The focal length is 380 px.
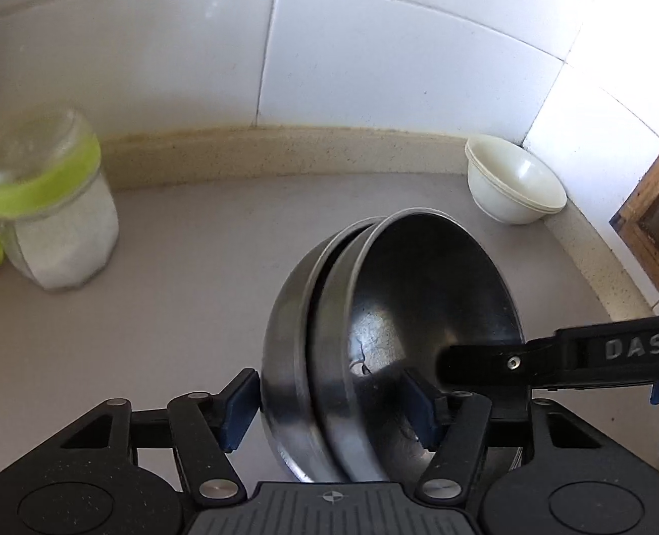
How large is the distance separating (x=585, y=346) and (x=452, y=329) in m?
0.065

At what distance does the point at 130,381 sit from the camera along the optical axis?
0.584 feet

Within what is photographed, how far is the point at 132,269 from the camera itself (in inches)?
8.89

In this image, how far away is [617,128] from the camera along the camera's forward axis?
0.281 metres

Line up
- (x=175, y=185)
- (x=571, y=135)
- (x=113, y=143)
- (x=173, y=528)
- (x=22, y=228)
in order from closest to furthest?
1. (x=173, y=528)
2. (x=22, y=228)
3. (x=113, y=143)
4. (x=175, y=185)
5. (x=571, y=135)

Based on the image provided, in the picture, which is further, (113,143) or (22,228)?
(113,143)

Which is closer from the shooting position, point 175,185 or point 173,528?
point 173,528

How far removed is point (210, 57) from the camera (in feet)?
0.760

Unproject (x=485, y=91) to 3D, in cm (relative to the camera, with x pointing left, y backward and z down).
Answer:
(-15.6, -33.0, -18.1)

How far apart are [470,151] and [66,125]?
1.072 feet

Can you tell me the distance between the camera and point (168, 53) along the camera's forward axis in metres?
0.217

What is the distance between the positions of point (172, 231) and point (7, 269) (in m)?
0.134

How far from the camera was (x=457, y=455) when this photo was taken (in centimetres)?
6.5

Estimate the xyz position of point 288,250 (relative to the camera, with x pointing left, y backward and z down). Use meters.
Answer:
(0.029, -0.264, -0.012)

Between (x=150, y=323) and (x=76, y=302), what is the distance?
0.056m

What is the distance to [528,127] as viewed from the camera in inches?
15.29

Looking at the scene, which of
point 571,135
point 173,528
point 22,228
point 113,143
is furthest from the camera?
point 571,135

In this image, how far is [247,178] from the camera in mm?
308

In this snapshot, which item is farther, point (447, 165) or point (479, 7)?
point (447, 165)

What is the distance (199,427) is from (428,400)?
60mm

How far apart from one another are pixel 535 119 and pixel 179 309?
42.7 cm

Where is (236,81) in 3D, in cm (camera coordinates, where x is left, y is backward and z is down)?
(7.0, -25.4, -14.1)

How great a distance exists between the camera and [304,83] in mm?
276
